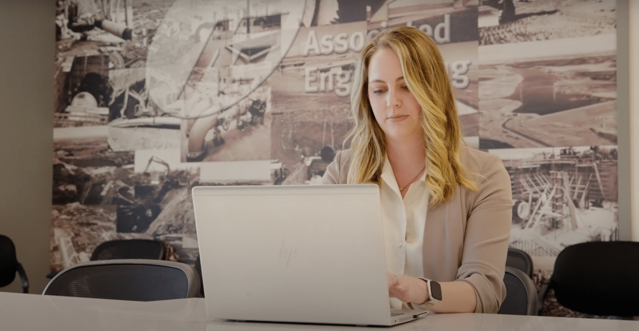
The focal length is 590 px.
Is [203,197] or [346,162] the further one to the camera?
[346,162]

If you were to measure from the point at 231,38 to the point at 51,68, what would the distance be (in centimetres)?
166

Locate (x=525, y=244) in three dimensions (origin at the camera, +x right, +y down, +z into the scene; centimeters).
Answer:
(131, 50, 376)

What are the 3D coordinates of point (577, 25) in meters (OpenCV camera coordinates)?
(1.61, -0.87, 3.68)

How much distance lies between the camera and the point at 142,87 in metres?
4.77

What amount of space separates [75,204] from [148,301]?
139 inches

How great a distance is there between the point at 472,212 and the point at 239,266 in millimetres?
855

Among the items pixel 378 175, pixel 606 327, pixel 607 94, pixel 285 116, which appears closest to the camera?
pixel 606 327

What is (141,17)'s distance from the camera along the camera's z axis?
4.80 m

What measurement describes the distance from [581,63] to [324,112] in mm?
1713

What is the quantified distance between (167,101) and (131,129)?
386 millimetres

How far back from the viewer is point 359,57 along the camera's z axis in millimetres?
2018

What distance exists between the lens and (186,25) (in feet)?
15.4

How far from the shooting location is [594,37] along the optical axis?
3.65 metres

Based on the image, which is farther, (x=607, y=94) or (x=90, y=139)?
(x=90, y=139)

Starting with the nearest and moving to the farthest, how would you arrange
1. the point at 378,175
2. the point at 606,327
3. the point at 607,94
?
1. the point at 606,327
2. the point at 378,175
3. the point at 607,94

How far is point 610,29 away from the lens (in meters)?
3.62

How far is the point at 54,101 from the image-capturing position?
16.5ft

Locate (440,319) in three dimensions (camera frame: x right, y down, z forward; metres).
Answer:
(0.27, 0.34, 1.32)

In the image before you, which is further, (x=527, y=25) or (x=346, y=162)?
(x=527, y=25)

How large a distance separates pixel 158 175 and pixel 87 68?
115 cm

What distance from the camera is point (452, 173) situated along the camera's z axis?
185 centimetres

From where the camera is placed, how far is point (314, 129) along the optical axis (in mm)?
4266
